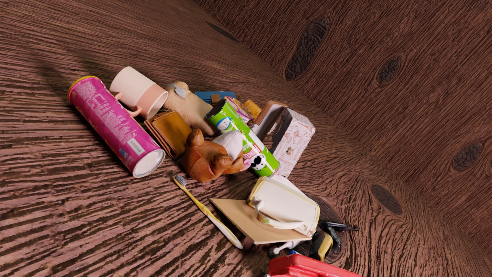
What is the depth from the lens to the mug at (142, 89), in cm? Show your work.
Opposite edges: (115, 76), (160, 108)
Actual span parallel to the image plane ≈ 12.7 cm
Apparent span = √((160 - 115)² + (108 - 76)²) = 55 px
Focal length ≈ 350 px
Distance = focal length · actual span / apparent span = 350 · 12.7 / 55 = 80.8 cm
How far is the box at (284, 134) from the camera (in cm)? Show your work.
Opposite edges: (308, 118), (275, 173)
Actual span parallel to the image plane ≈ 18.8 cm
Apparent span = √((308 - 275)² + (173 - 118)²) = 64 px
Distance = focal length · actual span / apparent span = 350 · 18.8 / 64 = 102.8 cm
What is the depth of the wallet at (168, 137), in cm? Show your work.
Opposite edges: (156, 114), (184, 152)
Actual span parallel to the image plane ≈ 10.8 cm
Apparent span = √((184 - 156)² + (152 - 114)²) = 47 px
Distance = focal length · actual span / apparent span = 350 · 10.8 / 47 = 80.4 cm
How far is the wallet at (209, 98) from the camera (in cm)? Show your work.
Opposite edges: (196, 95), (235, 94)
Actual span parallel to the image plane ≈ 12.4 cm
Apparent span = √((235 - 196)² + (95 - 94)²) = 39 px
Distance = focal length · actual span / apparent span = 350 · 12.4 / 39 = 111.3 cm
